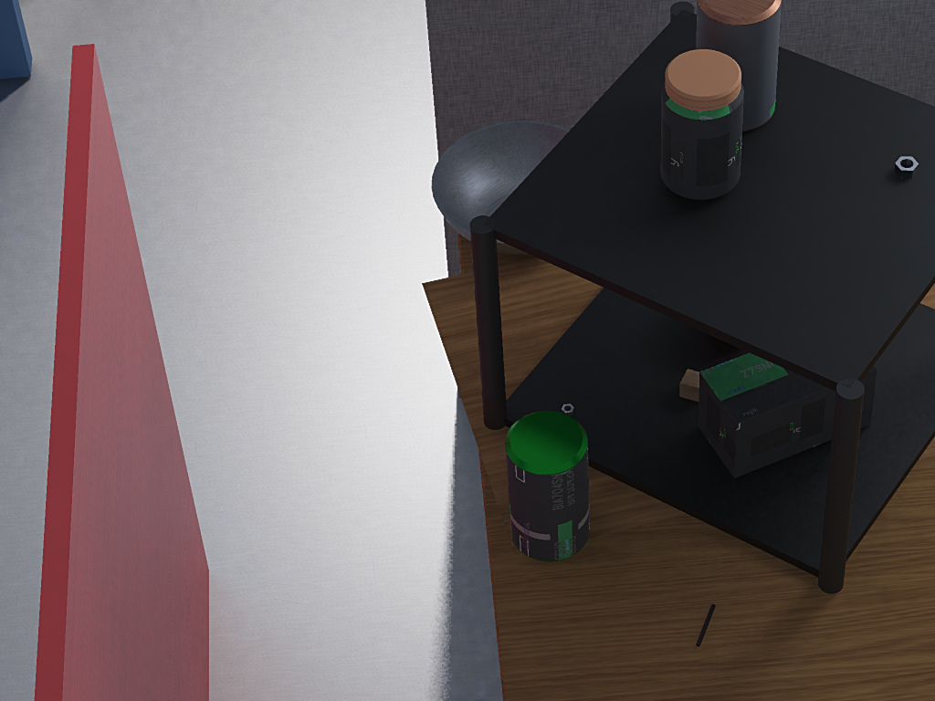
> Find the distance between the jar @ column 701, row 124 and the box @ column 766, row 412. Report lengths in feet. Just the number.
0.9
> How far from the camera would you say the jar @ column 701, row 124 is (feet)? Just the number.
6.1
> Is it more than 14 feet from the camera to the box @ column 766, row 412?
no
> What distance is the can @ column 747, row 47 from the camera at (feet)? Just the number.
6.2
